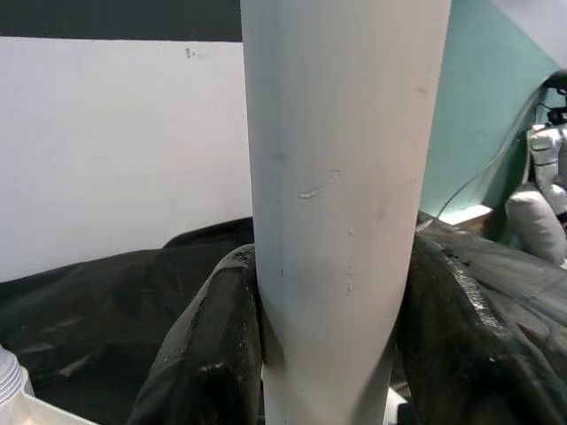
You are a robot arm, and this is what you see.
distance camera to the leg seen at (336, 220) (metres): 0.063
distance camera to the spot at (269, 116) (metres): 0.062
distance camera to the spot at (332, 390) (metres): 0.077
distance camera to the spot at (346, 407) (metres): 0.080
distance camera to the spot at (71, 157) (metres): 0.523
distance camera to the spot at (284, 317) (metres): 0.073
